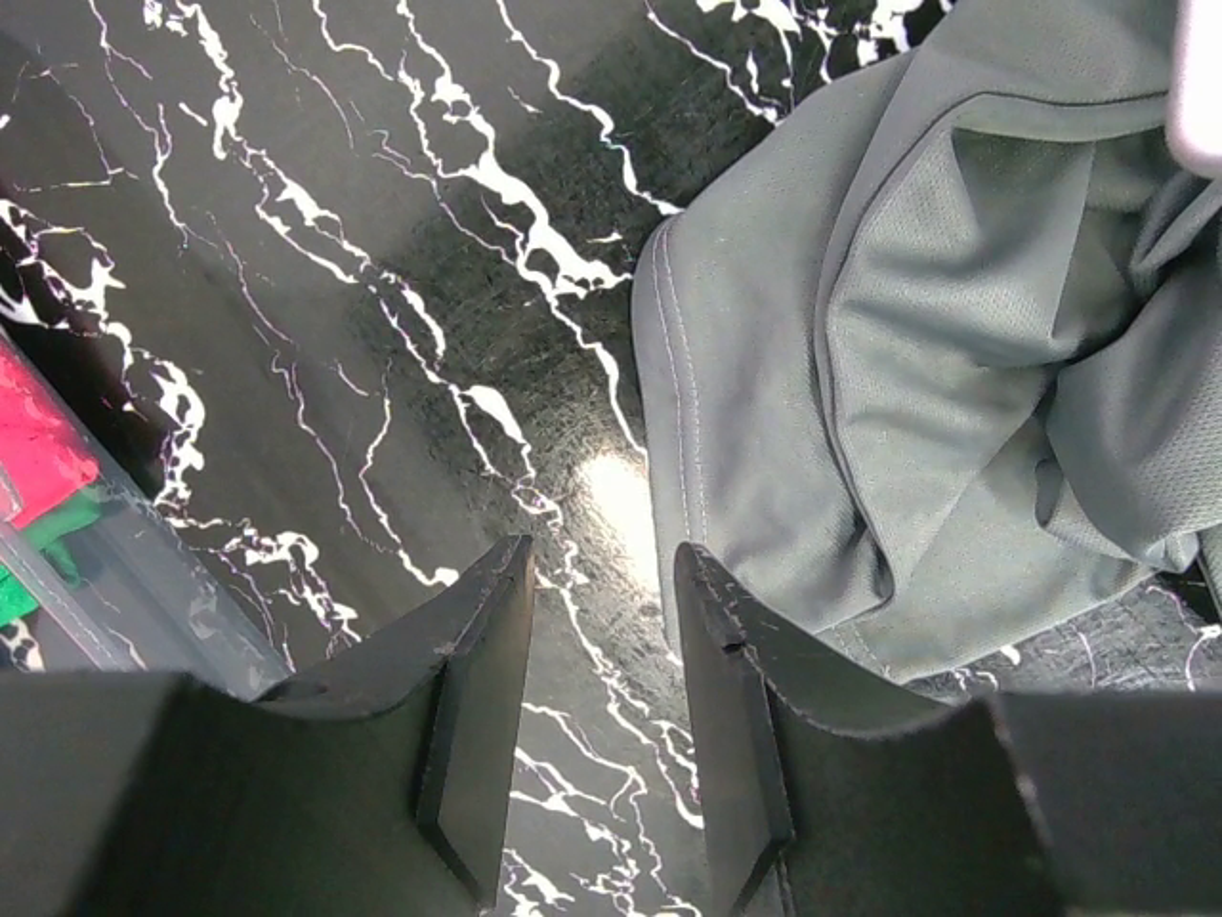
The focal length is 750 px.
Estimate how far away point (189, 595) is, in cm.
29.0
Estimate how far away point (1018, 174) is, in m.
0.202
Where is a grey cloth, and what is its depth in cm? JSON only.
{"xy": [927, 329], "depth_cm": 21.4}
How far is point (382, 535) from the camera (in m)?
0.290
